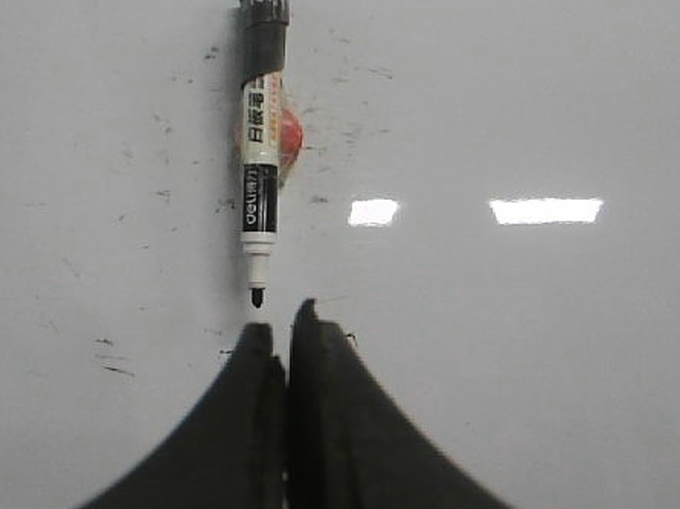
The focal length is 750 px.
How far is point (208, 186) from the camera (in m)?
0.329
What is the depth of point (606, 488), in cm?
32.2
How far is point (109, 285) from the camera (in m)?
0.327
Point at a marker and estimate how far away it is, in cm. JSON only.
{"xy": [266, 19], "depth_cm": 30.5}
